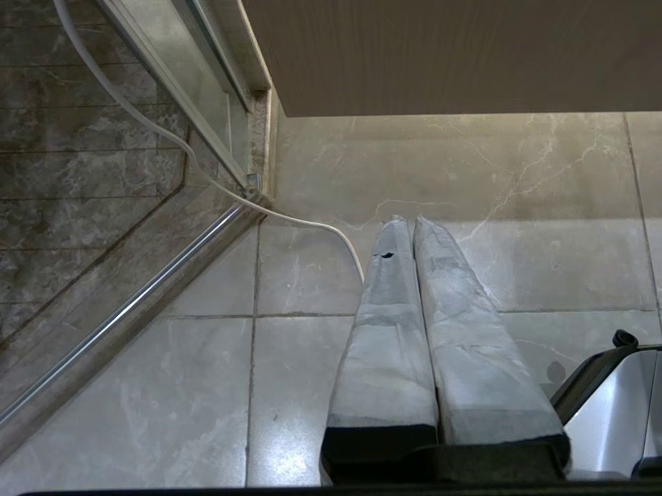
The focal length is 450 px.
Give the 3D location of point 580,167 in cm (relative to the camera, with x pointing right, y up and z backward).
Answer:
(38.8, 12.6, -66.1)

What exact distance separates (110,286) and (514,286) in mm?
580

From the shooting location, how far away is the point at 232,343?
640 millimetres

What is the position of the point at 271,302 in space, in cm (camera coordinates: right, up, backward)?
(-8.5, -7.9, -65.1)

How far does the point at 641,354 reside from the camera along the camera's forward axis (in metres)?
0.354

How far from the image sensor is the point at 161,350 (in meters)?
0.646

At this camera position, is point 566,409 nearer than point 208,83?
Yes

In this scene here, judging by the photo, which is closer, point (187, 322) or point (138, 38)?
point (138, 38)

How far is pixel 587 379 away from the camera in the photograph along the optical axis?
37.8 centimetres

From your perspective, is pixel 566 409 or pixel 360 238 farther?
pixel 360 238

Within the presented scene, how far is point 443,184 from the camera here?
675 mm

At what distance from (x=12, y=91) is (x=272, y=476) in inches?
28.57

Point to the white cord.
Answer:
(327, 226)

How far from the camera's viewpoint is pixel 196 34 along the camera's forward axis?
20.70 inches

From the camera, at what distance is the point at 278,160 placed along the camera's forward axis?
2.323 ft

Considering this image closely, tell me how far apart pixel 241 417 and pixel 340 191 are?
35.3 centimetres

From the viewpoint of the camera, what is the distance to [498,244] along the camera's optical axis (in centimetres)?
64.3

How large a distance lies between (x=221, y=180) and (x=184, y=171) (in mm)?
71
